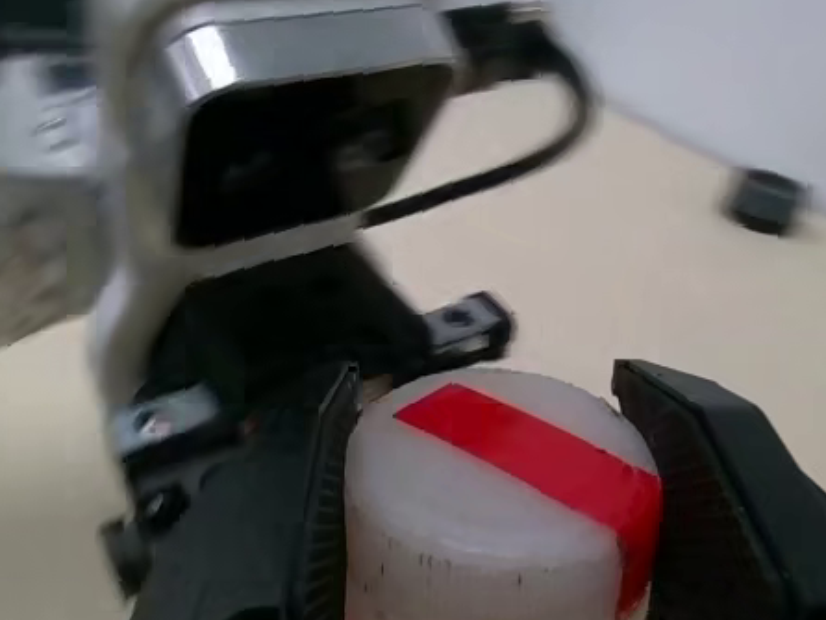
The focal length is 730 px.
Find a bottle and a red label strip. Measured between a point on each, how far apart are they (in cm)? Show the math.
Bottle: pixel (502, 495), depth ≈ 8.0 cm
Red label strip: pixel (576, 472), depth ≈ 8.2 cm
Difference across the image ≈ 0.9 cm
Depth difference = 8.2 − 8.0 = 0.2 cm
Total distance = √(difference across the image² + depth difference²) = √(0.9² + 0.2²) = 0.9 cm
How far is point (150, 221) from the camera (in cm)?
12.5
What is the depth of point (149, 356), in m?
0.15
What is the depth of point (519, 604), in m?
0.07
